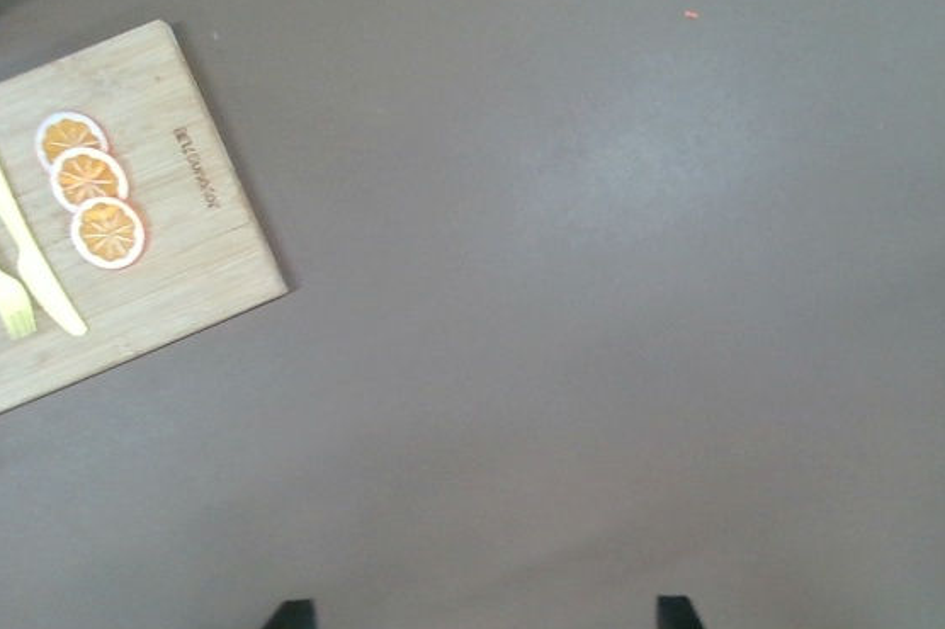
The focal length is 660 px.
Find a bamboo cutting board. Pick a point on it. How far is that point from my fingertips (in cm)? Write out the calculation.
Where the fingertips would meet: at (487, 616), depth ~ 16.4 cm
Bamboo cutting board: at (208, 267), depth ~ 54.6 cm
Ahead = object depth - fingertip depth = 54.6 - 16.4 = 38.2 cm
Right of the fingertips ~ -25.9 cm
Down from the fingertips ~ -15.1 cm
Straight-line distance = sqrt(ahead**2 + right**2 + down**2) = sqrt(38.2**2 + (-25.9)**2 + (-15.1)**2) = 48.6 cm
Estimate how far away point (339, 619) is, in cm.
60.6
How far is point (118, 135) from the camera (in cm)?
52.8
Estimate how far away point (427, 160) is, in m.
0.562
